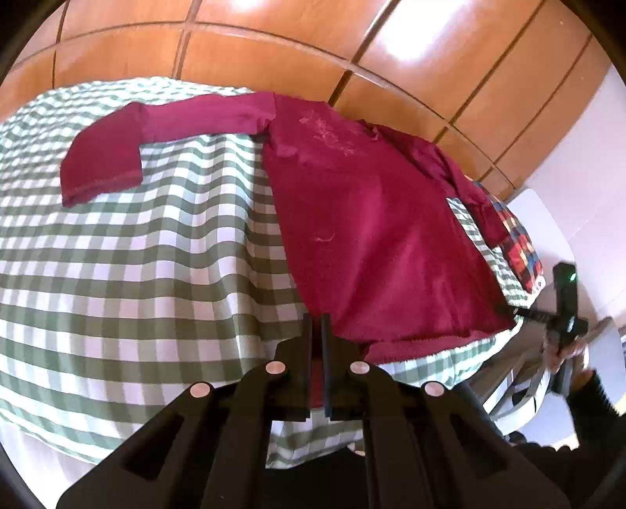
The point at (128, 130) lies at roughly nineteen centimetres from the camera.
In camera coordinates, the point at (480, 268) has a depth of thirty-three centimetres.
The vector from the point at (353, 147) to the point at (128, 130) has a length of thirty-two centimetres.
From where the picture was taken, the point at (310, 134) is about thirty-one centimetres away.
